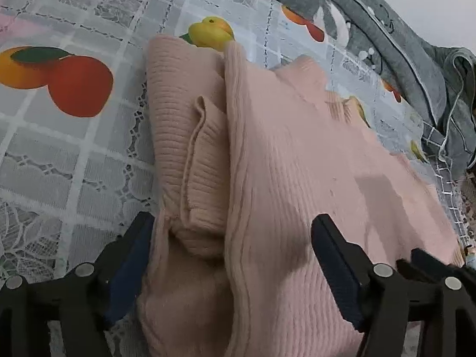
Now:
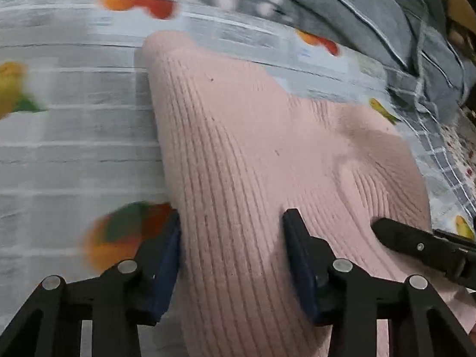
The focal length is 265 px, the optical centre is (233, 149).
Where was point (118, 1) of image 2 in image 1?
[292, 15]
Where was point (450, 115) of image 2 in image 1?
[459, 173]
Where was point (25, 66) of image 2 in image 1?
[232, 28]
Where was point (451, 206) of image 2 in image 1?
[452, 228]
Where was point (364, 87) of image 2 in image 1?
[409, 130]
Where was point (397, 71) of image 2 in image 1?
[430, 126]
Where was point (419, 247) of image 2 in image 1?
moved
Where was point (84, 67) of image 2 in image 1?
[274, 51]
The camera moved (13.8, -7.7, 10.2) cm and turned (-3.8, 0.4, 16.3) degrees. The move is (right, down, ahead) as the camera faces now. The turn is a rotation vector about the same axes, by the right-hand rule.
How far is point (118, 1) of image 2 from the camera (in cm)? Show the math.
Same point in image 1: (292, 15)
Lens distortion: too large to triangulate
Depth ~ 21.8 cm
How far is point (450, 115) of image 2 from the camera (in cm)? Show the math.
Same point in image 1: (459, 173)
Lens distortion: too large to triangulate
Depth ~ 48.3 cm
